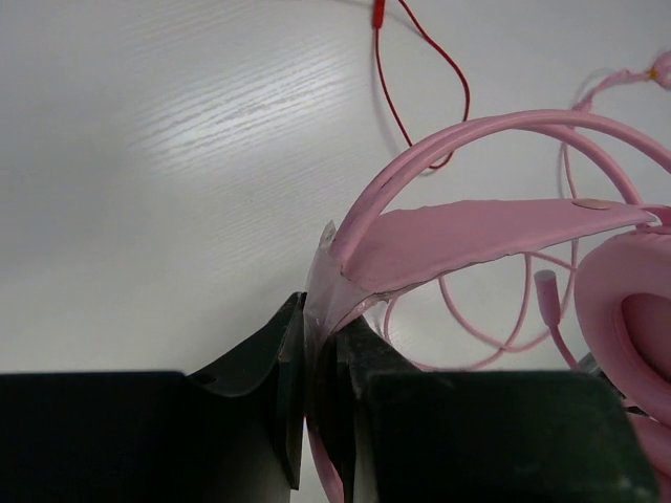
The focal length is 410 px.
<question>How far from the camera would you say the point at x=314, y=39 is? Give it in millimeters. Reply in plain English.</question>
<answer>The point at x=314, y=39 sits about 339 mm away.</answer>
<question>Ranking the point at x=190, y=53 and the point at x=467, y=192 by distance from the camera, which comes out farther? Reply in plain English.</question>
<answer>The point at x=467, y=192, I'd say.</answer>
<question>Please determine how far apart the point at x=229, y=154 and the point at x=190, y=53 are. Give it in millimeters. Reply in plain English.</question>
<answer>Straight line: 78 mm.</answer>
